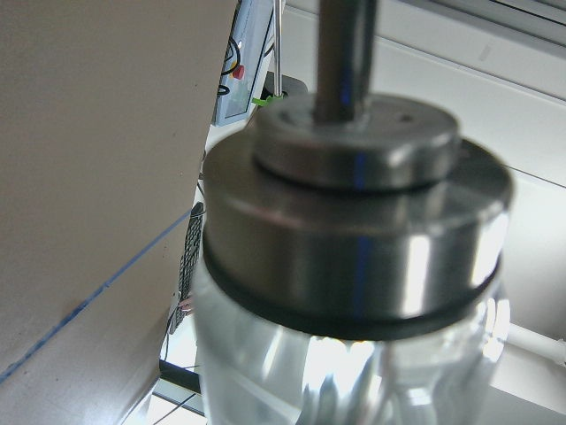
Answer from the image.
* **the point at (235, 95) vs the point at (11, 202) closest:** point at (11, 202)
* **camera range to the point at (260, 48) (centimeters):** 97.0
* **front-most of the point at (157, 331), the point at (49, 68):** point at (49, 68)
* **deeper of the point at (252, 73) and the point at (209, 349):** point at (252, 73)
